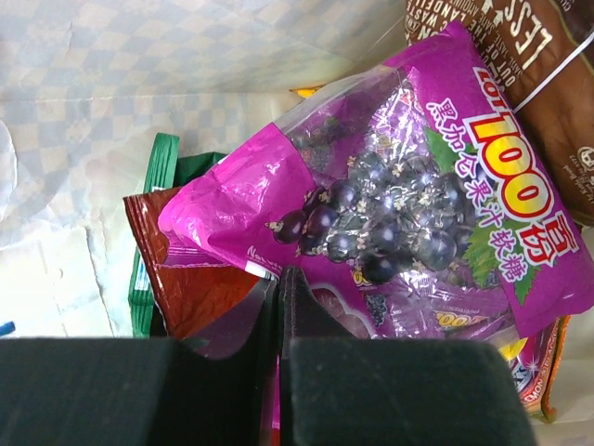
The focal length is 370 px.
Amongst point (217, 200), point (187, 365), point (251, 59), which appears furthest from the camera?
point (251, 59)

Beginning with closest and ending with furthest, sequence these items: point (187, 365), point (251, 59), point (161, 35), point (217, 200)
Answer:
point (187, 365), point (217, 200), point (161, 35), point (251, 59)

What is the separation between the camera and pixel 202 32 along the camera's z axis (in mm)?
151

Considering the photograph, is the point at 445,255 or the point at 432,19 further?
the point at 432,19

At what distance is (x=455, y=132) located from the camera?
134 mm

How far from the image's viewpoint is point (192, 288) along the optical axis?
0.201m

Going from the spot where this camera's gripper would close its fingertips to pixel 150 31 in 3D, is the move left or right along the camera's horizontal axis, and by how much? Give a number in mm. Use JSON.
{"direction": "left", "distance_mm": 51}

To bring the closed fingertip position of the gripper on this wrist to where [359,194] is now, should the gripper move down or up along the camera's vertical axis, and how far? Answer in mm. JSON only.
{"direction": "up", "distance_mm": 31}

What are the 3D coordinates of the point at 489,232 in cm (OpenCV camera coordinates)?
(7.2, 0.2, 13.8)

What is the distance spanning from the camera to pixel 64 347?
0.107ft

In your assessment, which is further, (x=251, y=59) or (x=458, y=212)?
(x=251, y=59)

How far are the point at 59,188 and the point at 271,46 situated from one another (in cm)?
12.2

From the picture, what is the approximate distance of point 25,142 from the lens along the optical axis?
15.0 centimetres

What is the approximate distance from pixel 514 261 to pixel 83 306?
0.211 meters

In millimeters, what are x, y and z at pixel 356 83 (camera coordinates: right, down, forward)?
(21, -55, 138)

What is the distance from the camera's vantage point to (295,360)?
1.25 inches

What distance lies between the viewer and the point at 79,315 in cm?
19.6

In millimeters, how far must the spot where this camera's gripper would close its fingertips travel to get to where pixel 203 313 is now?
82

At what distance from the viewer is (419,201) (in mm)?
138

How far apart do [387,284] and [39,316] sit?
0.557 feet

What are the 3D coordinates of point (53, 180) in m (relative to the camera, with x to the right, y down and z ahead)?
(-0.113, -0.022, 0.165)

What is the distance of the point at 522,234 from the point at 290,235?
8.9 centimetres

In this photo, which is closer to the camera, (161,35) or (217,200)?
(217,200)

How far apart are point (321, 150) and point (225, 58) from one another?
0.288 ft

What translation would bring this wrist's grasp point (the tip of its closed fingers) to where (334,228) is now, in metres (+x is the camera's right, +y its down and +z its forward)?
(0.020, -0.018, -0.012)

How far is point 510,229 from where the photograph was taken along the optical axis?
0.138m

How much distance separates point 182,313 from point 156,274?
0.029m
